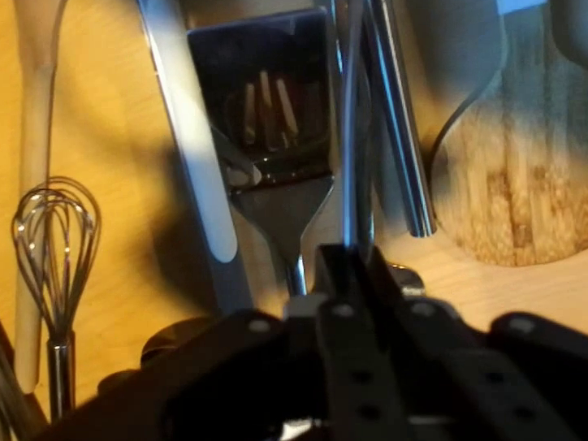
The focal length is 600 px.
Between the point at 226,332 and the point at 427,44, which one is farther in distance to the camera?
the point at 427,44

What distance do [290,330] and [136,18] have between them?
194 millimetres

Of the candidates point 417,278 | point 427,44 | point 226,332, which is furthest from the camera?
point 417,278

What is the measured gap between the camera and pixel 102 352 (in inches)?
13.09

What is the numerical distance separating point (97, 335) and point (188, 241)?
0.258 ft

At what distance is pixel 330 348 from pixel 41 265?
238 mm

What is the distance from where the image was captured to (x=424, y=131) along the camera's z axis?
0.978 ft

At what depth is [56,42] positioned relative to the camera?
0.27 metres

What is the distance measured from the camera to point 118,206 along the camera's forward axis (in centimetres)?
30.0

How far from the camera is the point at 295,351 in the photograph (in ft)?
0.40

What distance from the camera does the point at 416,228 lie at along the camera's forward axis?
310mm

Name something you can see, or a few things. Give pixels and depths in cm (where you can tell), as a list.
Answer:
- silver utensil (352,109)
- slotted silver turner blade (272,44): 23.7 cm

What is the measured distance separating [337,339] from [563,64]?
0.23 m

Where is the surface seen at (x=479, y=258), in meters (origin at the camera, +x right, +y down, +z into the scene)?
(0.095, 0.020, 0.320)

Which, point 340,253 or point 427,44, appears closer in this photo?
point 340,253

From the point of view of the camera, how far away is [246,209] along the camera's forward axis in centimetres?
30.2

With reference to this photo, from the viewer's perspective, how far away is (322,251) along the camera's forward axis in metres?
0.16

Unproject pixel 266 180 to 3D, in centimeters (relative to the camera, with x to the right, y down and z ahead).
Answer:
(-1.4, -2.0, 29.5)
